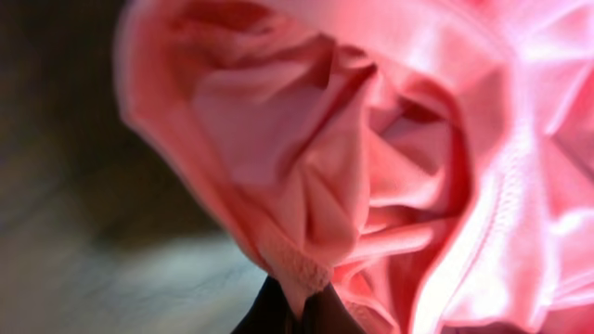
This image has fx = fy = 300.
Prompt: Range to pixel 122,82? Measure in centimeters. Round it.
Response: 8cm

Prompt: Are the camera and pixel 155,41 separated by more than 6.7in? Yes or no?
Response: No

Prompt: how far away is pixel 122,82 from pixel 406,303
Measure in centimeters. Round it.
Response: 13cm

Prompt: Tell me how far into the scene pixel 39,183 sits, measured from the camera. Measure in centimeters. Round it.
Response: 8cm

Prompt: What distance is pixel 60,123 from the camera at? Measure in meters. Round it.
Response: 0.08m

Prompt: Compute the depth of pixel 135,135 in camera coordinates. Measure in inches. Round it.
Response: 3in

